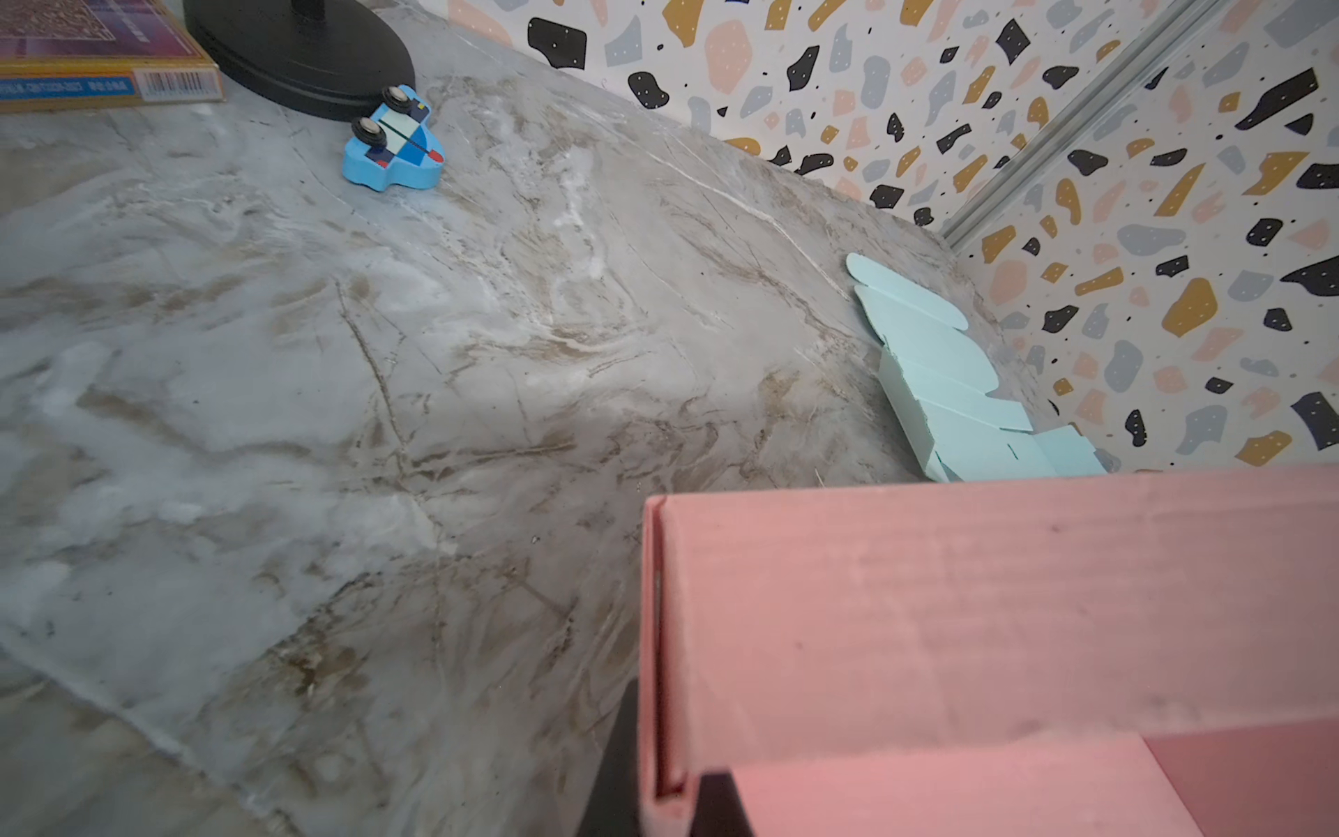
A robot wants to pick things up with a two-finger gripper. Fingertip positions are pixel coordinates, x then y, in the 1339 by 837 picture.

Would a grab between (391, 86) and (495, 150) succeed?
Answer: No

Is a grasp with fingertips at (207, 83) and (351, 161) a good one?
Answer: No

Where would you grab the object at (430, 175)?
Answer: [[338, 131], [469, 187]]

